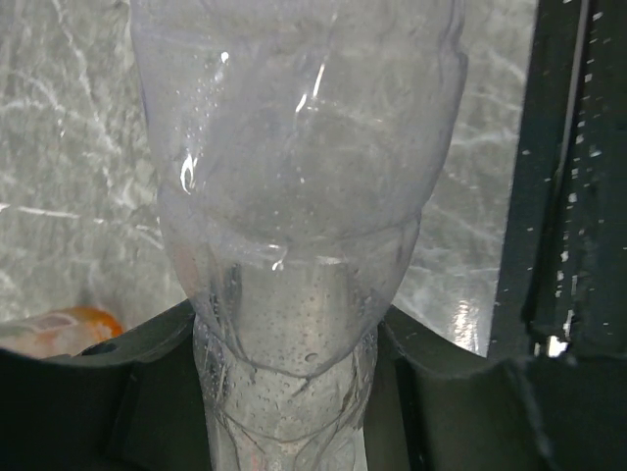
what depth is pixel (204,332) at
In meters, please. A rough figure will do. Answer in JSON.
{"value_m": 0.10}
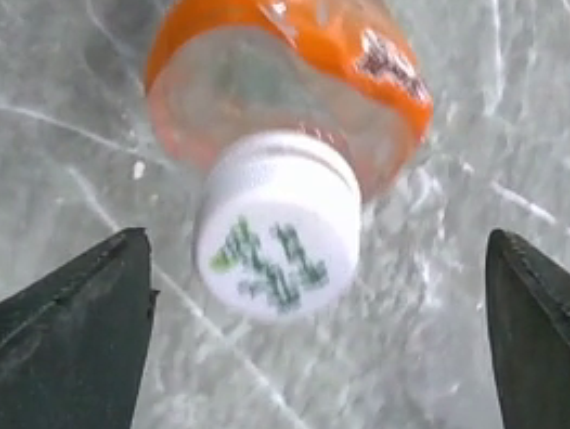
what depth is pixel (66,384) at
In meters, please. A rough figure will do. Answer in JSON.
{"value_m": 0.11}
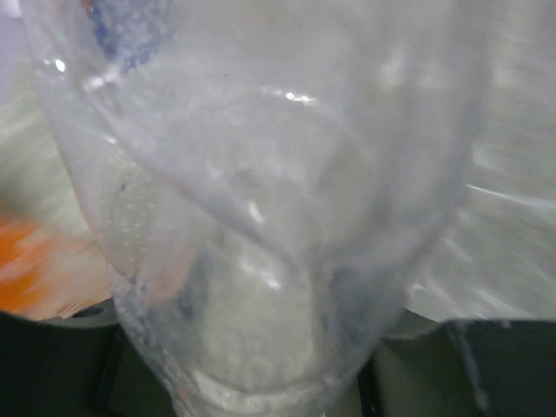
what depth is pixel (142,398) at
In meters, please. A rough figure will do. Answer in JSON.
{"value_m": 0.07}
